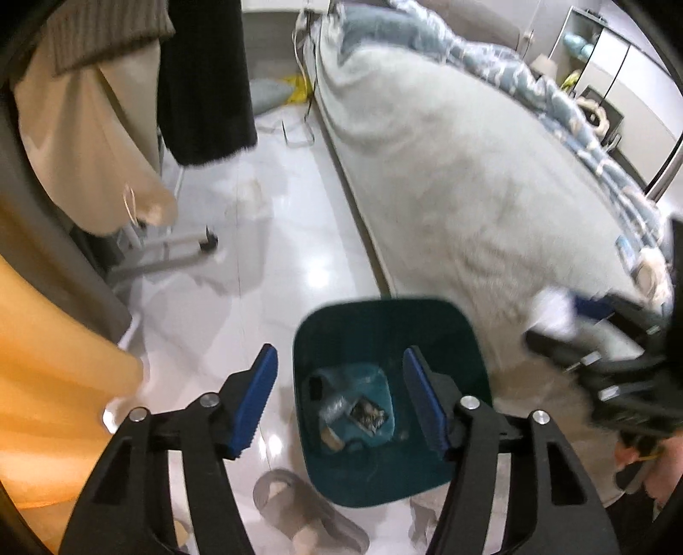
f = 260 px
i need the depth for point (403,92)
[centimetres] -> 41.9
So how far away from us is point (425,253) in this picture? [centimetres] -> 39.5
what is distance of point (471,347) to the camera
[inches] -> 11.5
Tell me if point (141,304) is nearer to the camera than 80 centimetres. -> yes
